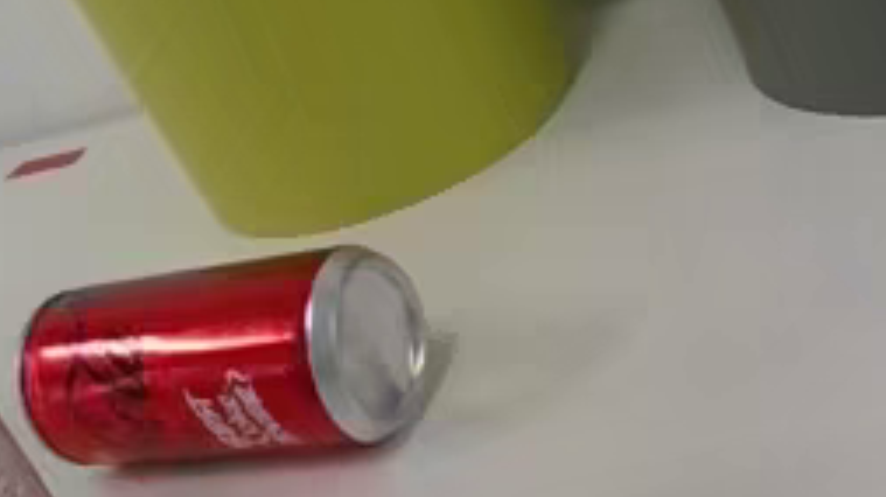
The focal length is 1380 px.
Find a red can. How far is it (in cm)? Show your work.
Location: (344, 344)
Edges: (24, 376), (425, 340)
Size in pixels = √((425 − 24)² + (376 − 340)²) = 403 px
True size ≈ 11.0 cm
Distance = focal length × true size / size in pixels = 1380 × 11.0 / 403 = 37.7 cm
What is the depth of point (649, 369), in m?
0.357
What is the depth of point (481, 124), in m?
0.497
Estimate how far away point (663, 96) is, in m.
0.505
